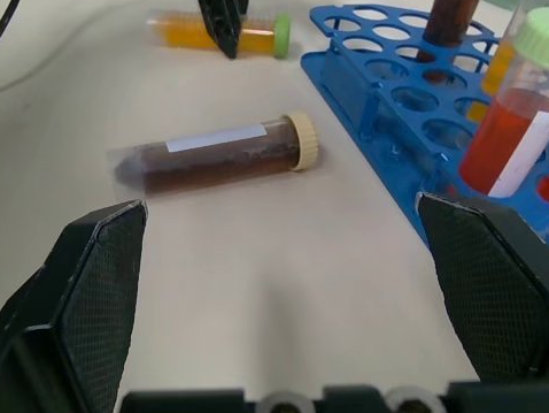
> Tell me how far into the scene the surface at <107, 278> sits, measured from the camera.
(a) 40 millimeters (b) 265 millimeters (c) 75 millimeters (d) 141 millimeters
c
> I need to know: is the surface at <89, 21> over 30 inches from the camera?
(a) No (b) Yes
a
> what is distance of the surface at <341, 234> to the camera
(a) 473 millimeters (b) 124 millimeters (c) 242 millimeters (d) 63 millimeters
c
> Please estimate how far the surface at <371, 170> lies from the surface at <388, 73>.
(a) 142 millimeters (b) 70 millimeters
b
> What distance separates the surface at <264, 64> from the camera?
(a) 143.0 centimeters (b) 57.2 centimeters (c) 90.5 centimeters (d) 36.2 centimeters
d
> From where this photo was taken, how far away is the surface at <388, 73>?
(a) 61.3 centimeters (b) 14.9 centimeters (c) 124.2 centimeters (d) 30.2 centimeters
d
